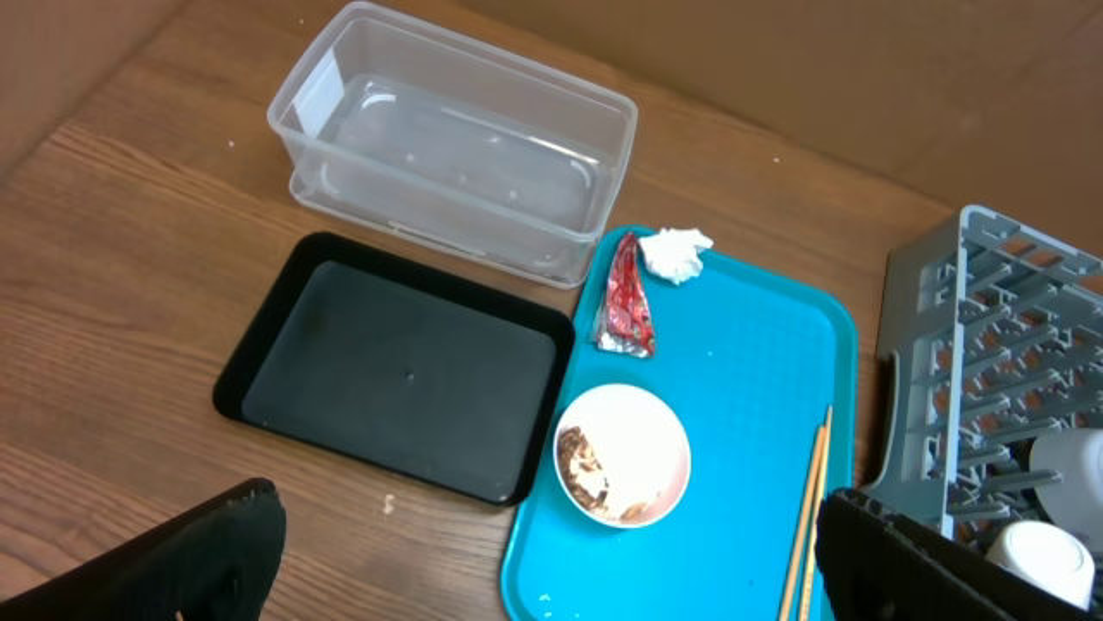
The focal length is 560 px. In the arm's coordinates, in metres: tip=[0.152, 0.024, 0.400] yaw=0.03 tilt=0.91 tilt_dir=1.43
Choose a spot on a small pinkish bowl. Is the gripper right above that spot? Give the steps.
Small pinkish bowl: pixel (614, 411)
Spot straight below the gripper: (445, 556)
Error right in the image: about 0.141 m
Error up in the image: about 0.123 m
Image right, in the arm's axes = (cos(yaw), sin(yaw)) = (cos(0.03), sin(0.03)) = (1.000, 0.030)
Image up, in the arm's axes = (-sin(yaw), cos(yaw)) = (-0.030, 1.000)
Move = error right * image right + error up * image up = 0.141 * (1.000, 0.030) + 0.123 * (-0.030, 1.000) = (0.137, 0.127) m
Goal = tip + move = (0.152, 0.024) + (0.137, 0.127) = (0.289, 0.151) m
Length of the move = sqrt(0.137^2 + 0.127^2) = 0.187 m
Lined up (within 0.02 m)? 0.187 >= 0.02, so no
